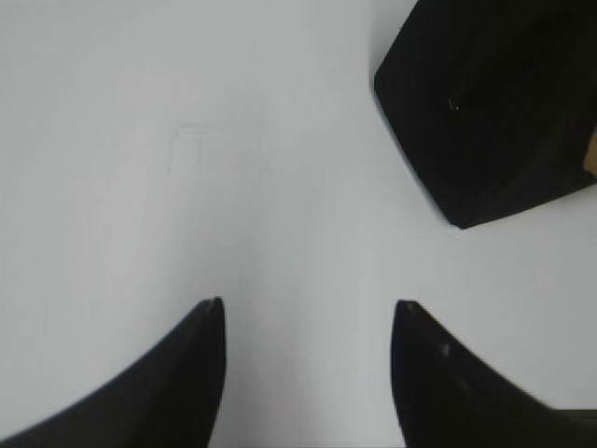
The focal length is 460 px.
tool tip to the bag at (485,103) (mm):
193
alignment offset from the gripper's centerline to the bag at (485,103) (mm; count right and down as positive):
99, -39
